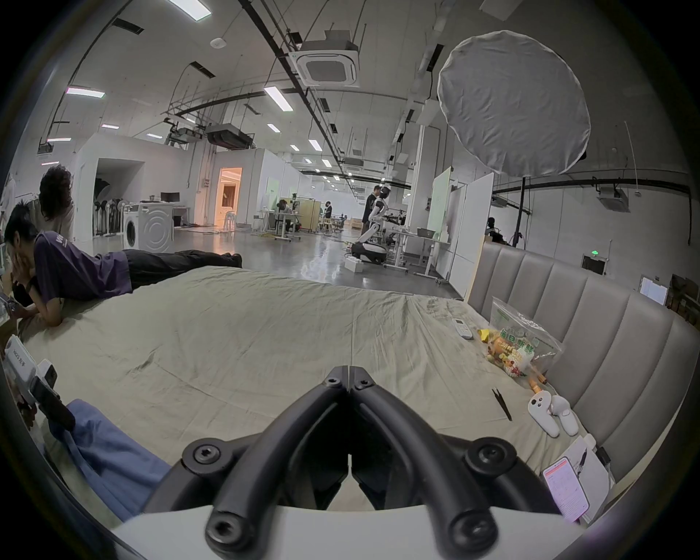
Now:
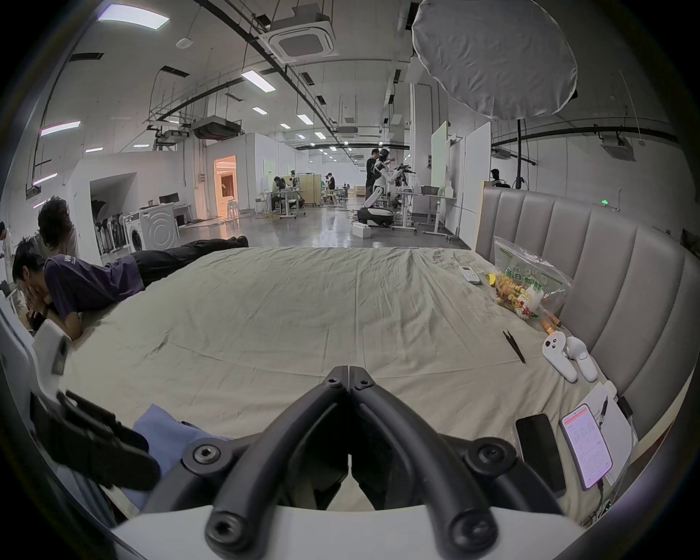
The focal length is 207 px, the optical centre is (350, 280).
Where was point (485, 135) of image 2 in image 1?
[487, 186]
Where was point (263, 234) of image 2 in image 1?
[256, 252]
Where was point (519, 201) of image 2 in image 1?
[517, 260]
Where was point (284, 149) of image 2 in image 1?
[289, 170]
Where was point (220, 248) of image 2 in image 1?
[213, 263]
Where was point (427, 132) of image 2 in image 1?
[430, 175]
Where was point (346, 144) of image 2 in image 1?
[349, 176]
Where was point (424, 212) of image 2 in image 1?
[416, 253]
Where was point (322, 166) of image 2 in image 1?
[323, 194]
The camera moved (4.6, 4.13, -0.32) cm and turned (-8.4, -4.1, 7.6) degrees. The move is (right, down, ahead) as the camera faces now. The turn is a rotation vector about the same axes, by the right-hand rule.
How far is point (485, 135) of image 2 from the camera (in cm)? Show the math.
Match in image 1: (487, 186)
Lens distortion: too large to triangulate
Depth by eye ~ 178.2 cm
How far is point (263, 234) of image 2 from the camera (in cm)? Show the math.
Match in image 1: (256, 252)
Lens distortion: small
Corrected for the turn = (256, 252) rotated by (8.4, 4.1, -7.6) degrees = (266, 234)
Shift in x = 266 - 263 = 3 px, too small to triangulate
Depth by eye ~ 381.1 cm
